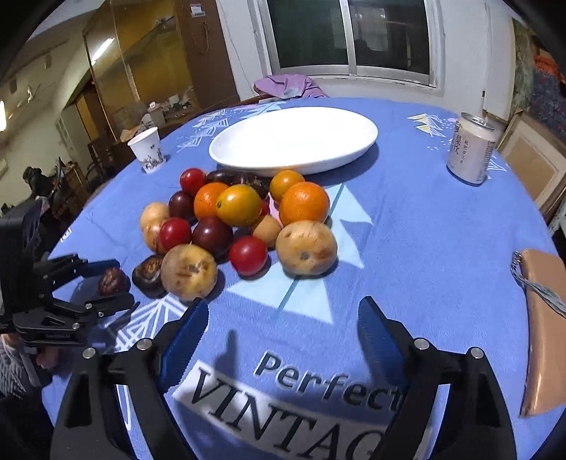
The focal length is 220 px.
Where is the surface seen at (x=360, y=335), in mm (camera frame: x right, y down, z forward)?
(51, 63, 130)

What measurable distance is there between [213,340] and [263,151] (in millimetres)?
276

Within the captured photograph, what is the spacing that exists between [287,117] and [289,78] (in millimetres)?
835

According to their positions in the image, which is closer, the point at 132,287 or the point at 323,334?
the point at 323,334

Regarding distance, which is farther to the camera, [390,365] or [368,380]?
[368,380]

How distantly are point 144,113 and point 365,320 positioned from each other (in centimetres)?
221.9

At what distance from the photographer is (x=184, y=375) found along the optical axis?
12.3cm

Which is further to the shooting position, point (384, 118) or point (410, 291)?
point (384, 118)

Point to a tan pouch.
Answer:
[544, 332]

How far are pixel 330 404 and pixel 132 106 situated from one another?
223.8 cm

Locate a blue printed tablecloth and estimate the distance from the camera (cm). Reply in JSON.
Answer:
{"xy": [425, 248], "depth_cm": 16.6}

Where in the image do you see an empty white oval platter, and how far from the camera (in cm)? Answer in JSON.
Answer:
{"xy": [294, 140], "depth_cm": 33.4}

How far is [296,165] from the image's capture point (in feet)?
0.710

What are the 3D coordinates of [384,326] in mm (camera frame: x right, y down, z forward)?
(44, 37, 83)

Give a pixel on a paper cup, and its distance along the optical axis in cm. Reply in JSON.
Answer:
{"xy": [148, 150], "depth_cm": 35.1}

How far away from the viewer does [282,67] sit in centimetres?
119.1

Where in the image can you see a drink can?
[472, 148]

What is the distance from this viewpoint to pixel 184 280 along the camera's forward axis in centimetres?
14.7

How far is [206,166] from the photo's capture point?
0.337 meters

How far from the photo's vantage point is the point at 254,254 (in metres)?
0.165

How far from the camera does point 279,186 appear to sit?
20.4 centimetres

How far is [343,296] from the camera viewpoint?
0.152 meters
